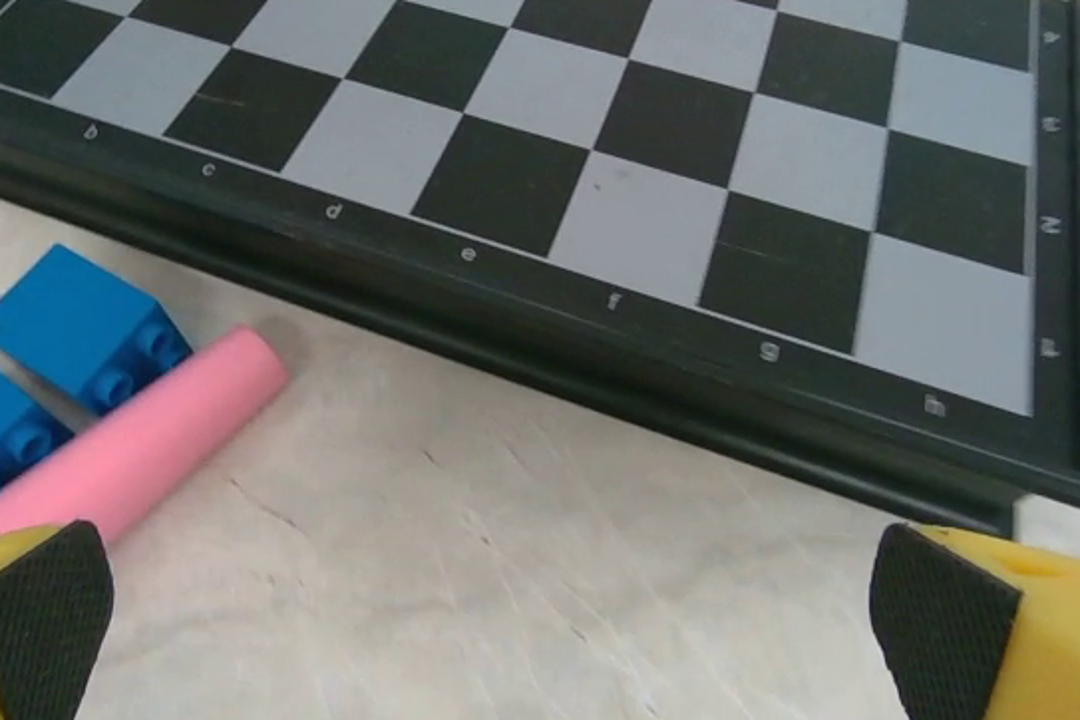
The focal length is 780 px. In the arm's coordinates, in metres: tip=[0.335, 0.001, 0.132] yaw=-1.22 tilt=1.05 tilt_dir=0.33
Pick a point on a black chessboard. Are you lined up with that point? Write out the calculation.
Black chessboard: at (555, 94)
Going straight down, the gripper lands at: (475, 685)
Offset right in the image ~ 0.023 m
Offset up in the image ~ 0.154 m
Image right, in the arm's axes = (cos(yaw), sin(yaw)) = (cos(-1.22), sin(-1.22)) = (0.344, -0.939)
Image up, in the arm's axes = (-sin(yaw), cos(yaw)) = (0.939, 0.344)
Move = offset right * image right + offset up * image up = 0.023 * (0.344, -0.939) + 0.154 * (0.939, 0.344) = (0.153, 0.031) m
Goal = tip + move = (0.335, 0.001) + (0.153, 0.031) = (0.488, 0.032) m
Distance to move = sqrt(0.153**2 + 0.031**2) = 0.156 m
Lined up (within 0.02 m)? 0.156 >= 0.02, so no
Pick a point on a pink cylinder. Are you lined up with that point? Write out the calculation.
Pink cylinder: at (118, 442)
Going straight down, the gripper lands at: (475, 685)
Offset right in the image ~ -0.089 m
Offset up in the image ~ 0.051 m
Image right, in the arm's axes = (cos(yaw), sin(yaw)) = (cos(-1.22), sin(-1.22)) = (0.344, -0.939)
Image up, in the arm's axes = (-sin(yaw), cos(yaw)) = (0.939, 0.344)
Move = offset right * image right + offset up * image up = -0.089 * (0.344, -0.939) + 0.051 * (0.939, 0.344) = (0.017, 0.101) m
Goal = tip + move = (0.335, 0.001) + (0.017, 0.101) = (0.352, 0.102) m
Distance to move = sqrt(0.017**2 + 0.101**2) = 0.102 m
Lined up (within 0.02 m)? 0.102 >= 0.02, so no
